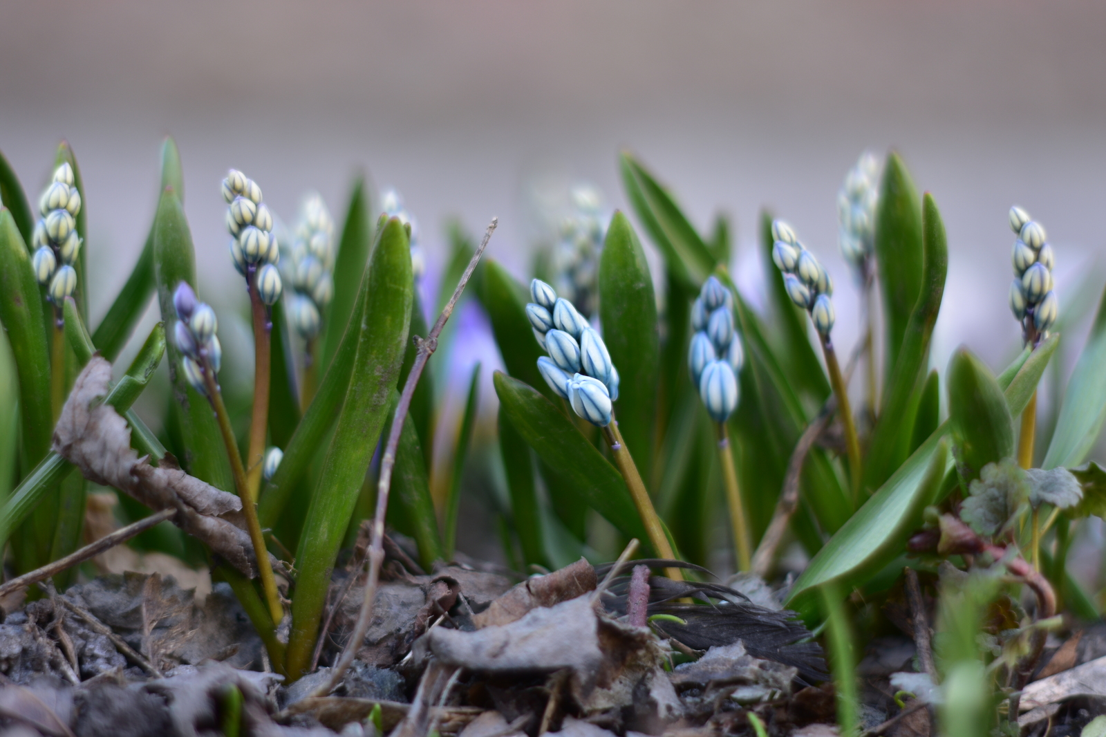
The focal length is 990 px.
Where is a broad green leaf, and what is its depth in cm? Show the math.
Position in the image: (354, 434)
Opposite edges: (291, 676), (404, 228)
Size in pixels = √((404 - 291)² + (676 - 228)²) = 462 px
Physical size ≈ 10.2 cm
Distance from the camera = focal length × physical size / size in pixels = 990 × 10.2 / 462 = 21.9 cm
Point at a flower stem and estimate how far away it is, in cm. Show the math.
Position in the image: (246, 497)
Opposite edges: (208, 366), (279, 621)
Size in pixels = √((279 - 208)² + (621 - 366)²) = 265 px
Physical size ≈ 5.7 cm
Distance from the camera = focal length × physical size / size in pixels = 990 × 5.7 / 265 = 21.3 cm
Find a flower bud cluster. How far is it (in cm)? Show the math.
Position in the image: (572, 355)
Opposite edges: (533, 280), (608, 424)
Size in pixels = √((608 - 533)² + (424 - 280)²) = 162 px
Physical size ≈ 3.6 cm
Distance from the camera = focal length × physical size / size in pixels = 990 × 3.6 / 162 = 22.0 cm
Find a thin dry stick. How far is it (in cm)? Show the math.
Position in the image: (390, 464)
Opposite edges: (327, 693), (493, 218)
Size in pixels = √((493 - 327)² + (693 - 218)²) = 503 px
Physical size ≈ 10.0 cm
Distance from the camera = focal length × physical size / size in pixels = 990 × 10.0 / 503 = 19.7 cm
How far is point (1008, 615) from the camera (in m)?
0.214
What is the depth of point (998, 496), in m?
0.203
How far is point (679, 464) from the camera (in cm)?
29.6
